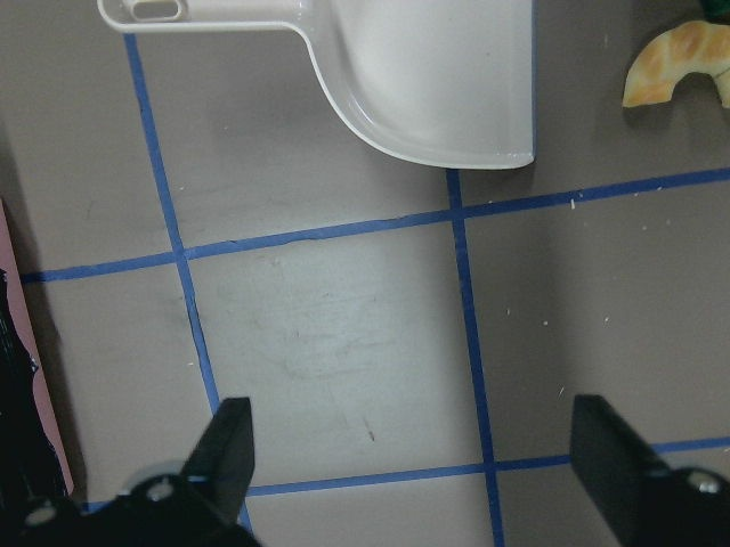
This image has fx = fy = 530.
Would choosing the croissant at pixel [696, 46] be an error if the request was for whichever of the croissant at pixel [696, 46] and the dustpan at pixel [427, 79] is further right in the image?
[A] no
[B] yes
[A]
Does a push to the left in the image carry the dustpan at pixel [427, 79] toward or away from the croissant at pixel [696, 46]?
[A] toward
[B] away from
[B]
